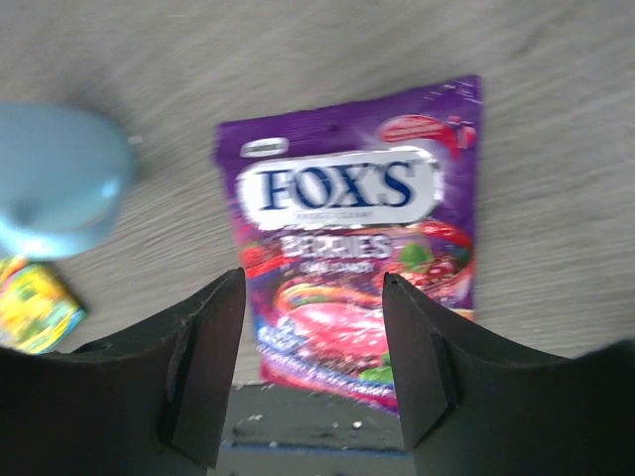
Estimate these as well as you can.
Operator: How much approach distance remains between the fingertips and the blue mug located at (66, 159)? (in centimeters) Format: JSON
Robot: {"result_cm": 8.3}
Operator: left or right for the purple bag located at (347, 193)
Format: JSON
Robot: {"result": "right"}
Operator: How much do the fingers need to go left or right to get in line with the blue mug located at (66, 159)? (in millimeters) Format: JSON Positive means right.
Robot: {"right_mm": -134}
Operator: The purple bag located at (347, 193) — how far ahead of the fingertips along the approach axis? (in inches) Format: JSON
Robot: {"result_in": 1.8}
